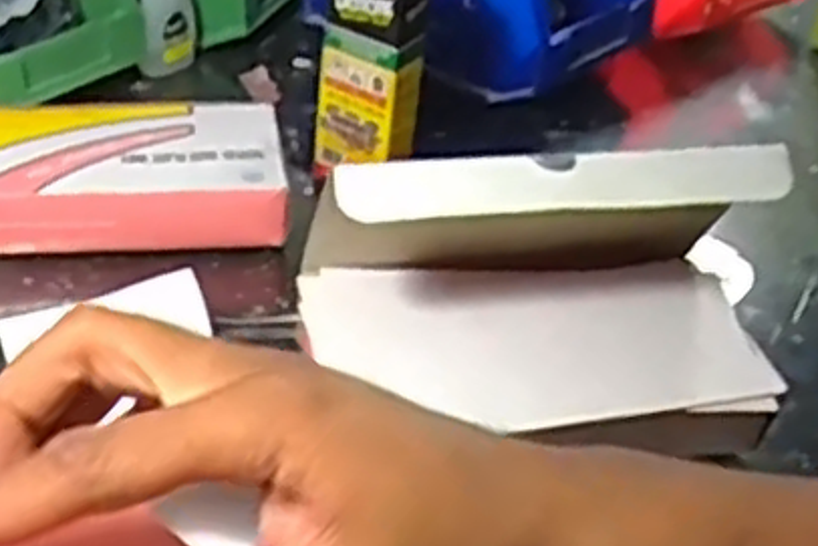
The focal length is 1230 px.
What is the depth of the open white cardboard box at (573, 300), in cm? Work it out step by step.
Endpoints: (302, 341), (756, 341)
Real size: about 15.1 cm
Size in the image = 756 - 302 = 454 px
Depth = focal length * real size / size in the image = 1230 * 15.1 / 454 = 40.9 cm
